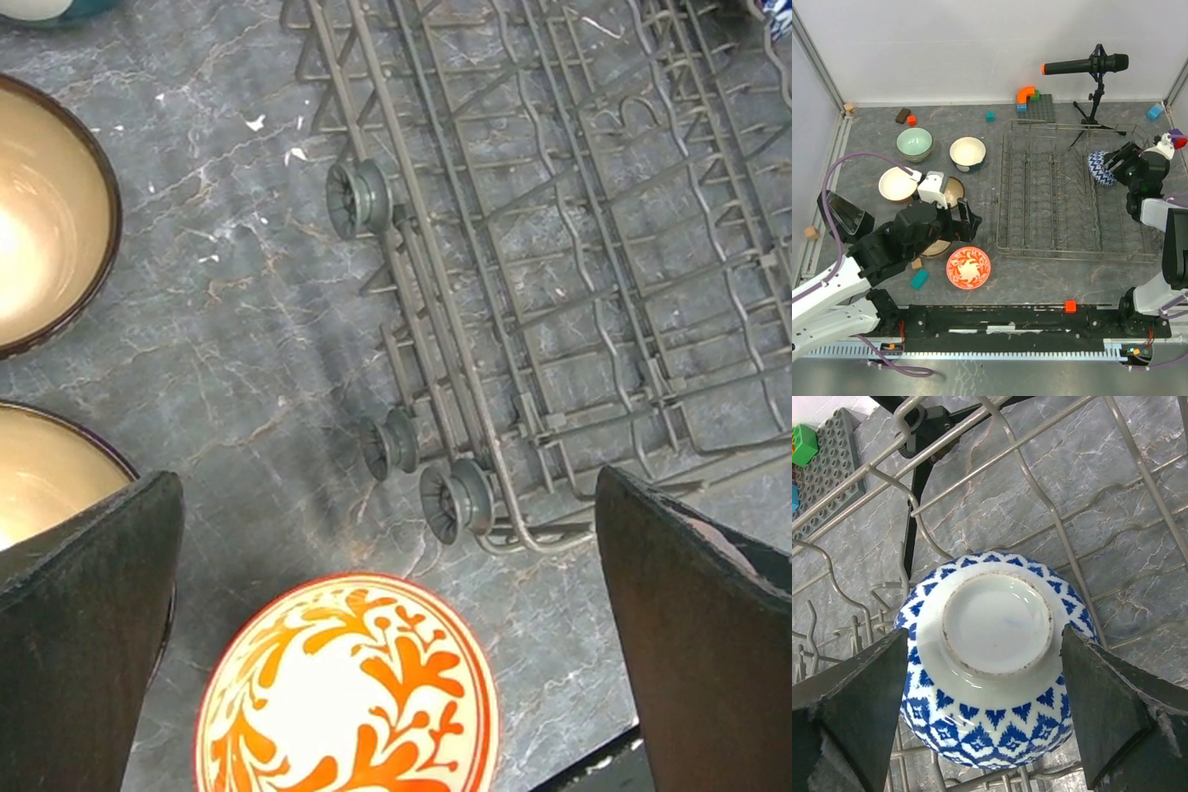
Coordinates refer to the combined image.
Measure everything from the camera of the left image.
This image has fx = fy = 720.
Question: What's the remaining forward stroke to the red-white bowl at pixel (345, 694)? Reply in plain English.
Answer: Ignoring sideways offset, the red-white bowl at pixel (345, 694) is ahead of the fingertips along the gripper's axis by 1.4 cm.

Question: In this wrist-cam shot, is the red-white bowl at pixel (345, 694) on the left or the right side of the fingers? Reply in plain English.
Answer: The lateral correction needed for the red-white bowl at pixel (345, 694) is to the left.

